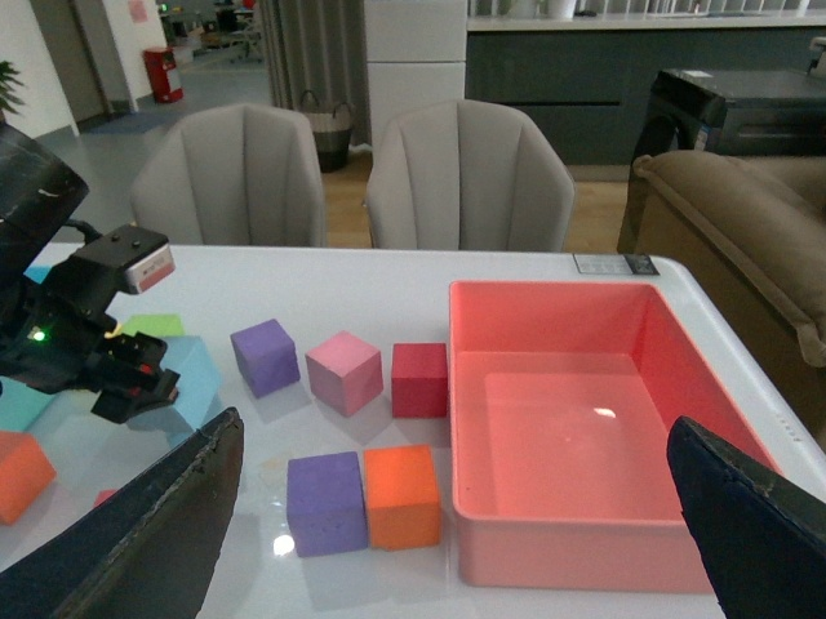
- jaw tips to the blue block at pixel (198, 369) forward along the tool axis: 32 cm
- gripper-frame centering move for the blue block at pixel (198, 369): Left: 21 cm, down: 22 cm
